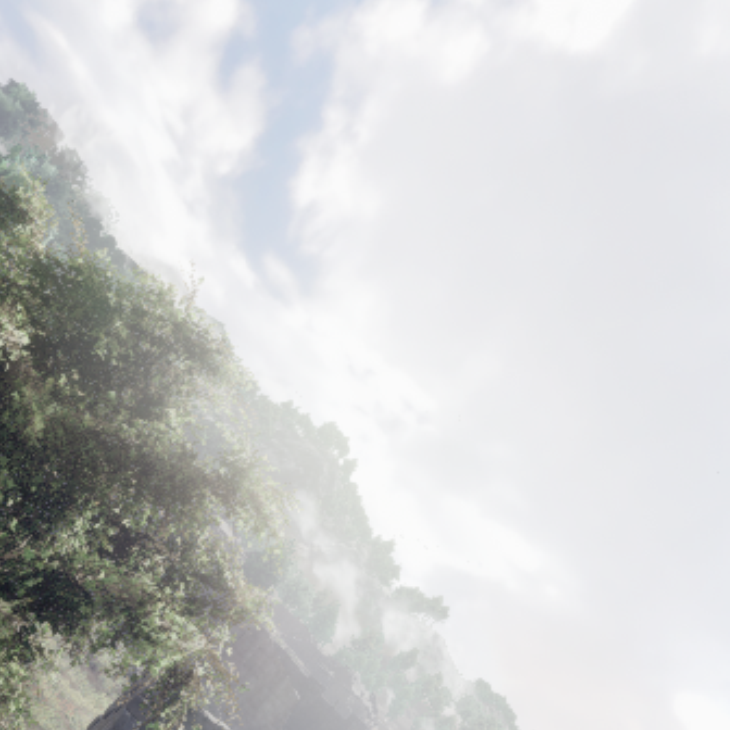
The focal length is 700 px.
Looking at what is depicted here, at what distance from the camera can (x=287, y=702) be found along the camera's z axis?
145 ft

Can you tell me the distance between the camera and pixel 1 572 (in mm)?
6845

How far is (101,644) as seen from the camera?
666 cm

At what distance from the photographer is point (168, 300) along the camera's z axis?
876 centimetres

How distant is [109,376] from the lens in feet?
26.0

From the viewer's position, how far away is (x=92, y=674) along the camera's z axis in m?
28.4

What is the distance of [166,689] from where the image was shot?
23.0 ft

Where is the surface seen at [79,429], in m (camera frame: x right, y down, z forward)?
(-3.04, 0.73, 7.51)

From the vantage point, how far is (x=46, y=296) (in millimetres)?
8377

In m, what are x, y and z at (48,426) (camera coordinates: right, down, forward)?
(-3.24, 0.68, 7.27)

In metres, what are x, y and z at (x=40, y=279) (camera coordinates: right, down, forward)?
(-3.54, -0.88, 7.94)

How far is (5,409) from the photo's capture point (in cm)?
709
